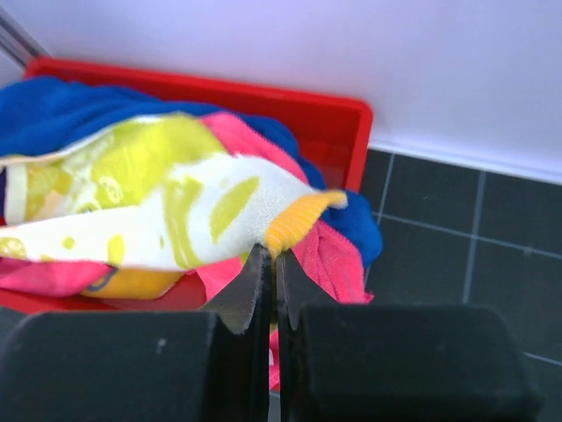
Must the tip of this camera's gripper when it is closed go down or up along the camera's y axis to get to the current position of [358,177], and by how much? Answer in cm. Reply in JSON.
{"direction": "up", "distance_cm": 5.3}

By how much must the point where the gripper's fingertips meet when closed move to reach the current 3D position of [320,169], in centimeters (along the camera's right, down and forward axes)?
(5.0, -7.1, 27.1)

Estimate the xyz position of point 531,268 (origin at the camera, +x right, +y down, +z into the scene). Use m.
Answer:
(0.264, 0.059, 0.360)

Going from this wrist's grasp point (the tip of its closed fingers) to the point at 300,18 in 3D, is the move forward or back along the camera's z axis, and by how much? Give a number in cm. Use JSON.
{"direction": "forward", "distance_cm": 14.5}

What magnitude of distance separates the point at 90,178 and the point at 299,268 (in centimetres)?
35.4

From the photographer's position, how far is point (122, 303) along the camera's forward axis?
1.297ft

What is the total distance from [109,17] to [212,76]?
11.8 cm

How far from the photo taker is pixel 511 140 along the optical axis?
14.40 inches

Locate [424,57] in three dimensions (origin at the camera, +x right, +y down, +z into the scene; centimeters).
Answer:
(12.4, -13.5, 29.7)

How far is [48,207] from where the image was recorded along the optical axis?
1.319 ft

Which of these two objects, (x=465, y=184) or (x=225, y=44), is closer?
(x=225, y=44)

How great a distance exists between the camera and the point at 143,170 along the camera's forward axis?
0.353 m

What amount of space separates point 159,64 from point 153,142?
123 mm

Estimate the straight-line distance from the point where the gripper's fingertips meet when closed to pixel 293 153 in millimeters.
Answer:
233

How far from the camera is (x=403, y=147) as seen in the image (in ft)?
1.379

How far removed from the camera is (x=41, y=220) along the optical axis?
1.270 feet

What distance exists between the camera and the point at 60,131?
372 millimetres

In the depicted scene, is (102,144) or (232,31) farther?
(102,144)

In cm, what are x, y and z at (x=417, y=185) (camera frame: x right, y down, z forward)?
(15.9, -3.2, 40.3)

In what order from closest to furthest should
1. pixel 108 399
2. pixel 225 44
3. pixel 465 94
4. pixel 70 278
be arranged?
pixel 108 399 < pixel 465 94 < pixel 225 44 < pixel 70 278

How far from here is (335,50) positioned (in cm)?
31.6

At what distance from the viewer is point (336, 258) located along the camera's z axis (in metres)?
0.299

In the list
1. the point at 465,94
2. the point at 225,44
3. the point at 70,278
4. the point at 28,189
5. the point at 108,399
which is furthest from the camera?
the point at 28,189

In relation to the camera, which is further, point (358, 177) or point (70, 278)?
point (70, 278)

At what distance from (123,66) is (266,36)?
21.5cm

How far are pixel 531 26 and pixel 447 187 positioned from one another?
0.185m

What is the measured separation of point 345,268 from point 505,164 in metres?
0.253
